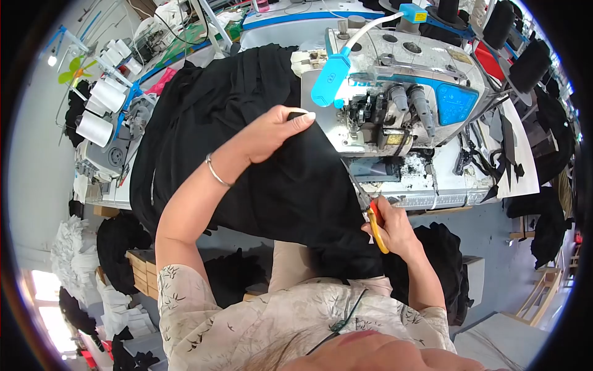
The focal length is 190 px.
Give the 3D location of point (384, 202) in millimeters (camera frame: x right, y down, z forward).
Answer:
(148, 23, 305)

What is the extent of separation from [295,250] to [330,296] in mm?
275

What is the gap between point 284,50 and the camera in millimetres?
505

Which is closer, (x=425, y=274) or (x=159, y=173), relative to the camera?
(x=425, y=274)

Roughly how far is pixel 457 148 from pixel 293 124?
45.0 centimetres

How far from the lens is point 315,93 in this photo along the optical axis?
8.43 inches

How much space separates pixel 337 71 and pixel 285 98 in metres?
0.27

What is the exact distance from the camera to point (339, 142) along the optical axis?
1.059 feet

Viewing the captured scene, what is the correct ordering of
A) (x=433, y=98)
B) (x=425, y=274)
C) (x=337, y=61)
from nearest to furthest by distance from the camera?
(x=337, y=61) < (x=433, y=98) < (x=425, y=274)

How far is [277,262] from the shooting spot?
55.9cm

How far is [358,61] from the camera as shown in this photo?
20.3 centimetres

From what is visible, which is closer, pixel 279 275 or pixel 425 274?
pixel 425 274

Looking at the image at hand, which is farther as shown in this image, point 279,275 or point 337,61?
point 279,275

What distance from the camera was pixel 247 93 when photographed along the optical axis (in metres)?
0.43

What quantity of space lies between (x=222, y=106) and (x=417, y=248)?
57.8 centimetres

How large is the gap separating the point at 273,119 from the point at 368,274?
17.75 inches

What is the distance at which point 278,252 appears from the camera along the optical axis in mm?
567

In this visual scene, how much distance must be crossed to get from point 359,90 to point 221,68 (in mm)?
514

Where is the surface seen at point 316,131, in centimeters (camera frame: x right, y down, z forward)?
(2.4, -7.8, 25.0)

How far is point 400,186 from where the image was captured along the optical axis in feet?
1.25

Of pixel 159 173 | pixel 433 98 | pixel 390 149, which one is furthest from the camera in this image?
pixel 159 173

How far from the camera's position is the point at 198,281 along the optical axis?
0.715ft

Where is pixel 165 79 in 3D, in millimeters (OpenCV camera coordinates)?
(-791, -641, 770)
